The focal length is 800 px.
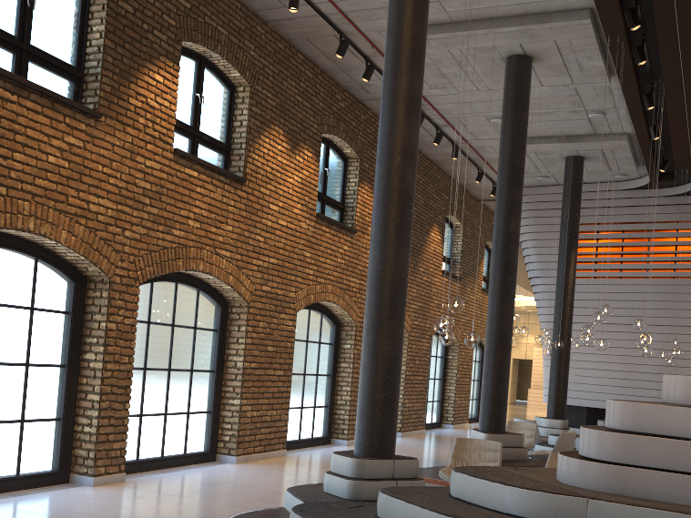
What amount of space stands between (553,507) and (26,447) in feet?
18.9

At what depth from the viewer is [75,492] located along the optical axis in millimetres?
7911

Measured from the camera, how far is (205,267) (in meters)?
10.2

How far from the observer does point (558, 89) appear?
13.2m

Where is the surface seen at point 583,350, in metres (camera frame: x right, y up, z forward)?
(5.64, -2.18, 18.93)

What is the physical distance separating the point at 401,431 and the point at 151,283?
8633 mm

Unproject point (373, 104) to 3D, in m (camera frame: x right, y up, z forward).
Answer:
(0.50, 2.73, 14.68)

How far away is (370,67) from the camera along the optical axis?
1244 centimetres

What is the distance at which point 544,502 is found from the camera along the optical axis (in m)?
4.33

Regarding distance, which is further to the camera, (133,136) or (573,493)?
(133,136)

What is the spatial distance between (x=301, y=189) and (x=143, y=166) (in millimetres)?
3821

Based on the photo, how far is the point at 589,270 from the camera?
66.8 ft

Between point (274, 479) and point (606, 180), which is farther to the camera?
point (606, 180)

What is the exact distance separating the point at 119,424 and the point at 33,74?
12.2ft

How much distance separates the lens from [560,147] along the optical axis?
15309 mm

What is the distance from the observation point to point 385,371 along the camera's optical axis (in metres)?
7.04

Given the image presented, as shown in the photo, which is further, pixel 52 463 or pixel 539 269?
pixel 539 269

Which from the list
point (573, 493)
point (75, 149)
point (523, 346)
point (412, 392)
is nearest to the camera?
point (573, 493)

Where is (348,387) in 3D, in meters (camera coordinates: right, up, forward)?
(0.05, -2.34, 14.47)

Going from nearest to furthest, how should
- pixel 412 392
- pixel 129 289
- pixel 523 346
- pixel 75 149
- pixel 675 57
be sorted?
pixel 75 149 < pixel 129 289 < pixel 675 57 < pixel 412 392 < pixel 523 346

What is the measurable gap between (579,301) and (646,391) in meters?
2.60

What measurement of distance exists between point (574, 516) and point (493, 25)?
7957mm

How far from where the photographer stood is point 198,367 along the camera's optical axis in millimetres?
10720
